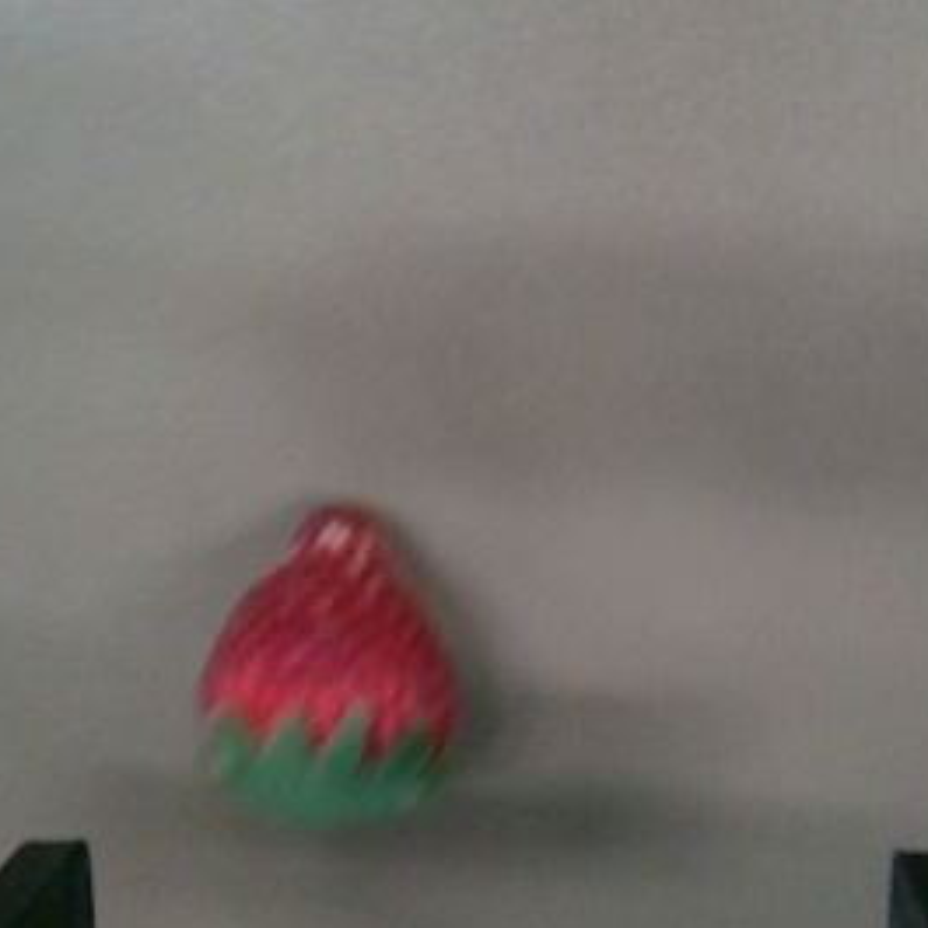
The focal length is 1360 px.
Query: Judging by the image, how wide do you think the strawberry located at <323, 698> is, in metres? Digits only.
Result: 0.030
